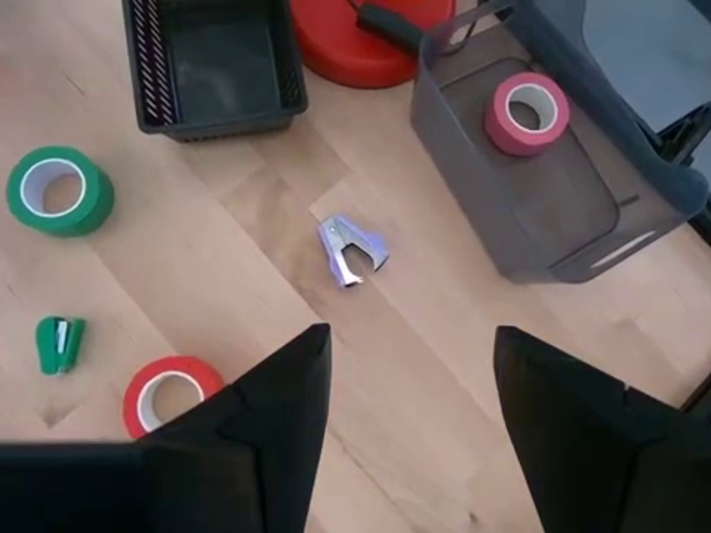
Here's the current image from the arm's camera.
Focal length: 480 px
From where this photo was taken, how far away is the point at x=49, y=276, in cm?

It's 35.2 cm away.

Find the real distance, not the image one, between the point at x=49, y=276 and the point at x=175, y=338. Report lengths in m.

About 0.101 m apart.

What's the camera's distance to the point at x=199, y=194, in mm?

Close to 372 mm.

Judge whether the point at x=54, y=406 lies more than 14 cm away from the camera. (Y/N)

Y.

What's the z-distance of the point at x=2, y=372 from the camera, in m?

Maybe 0.339 m.

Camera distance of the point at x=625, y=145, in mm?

The depth is 380 mm.

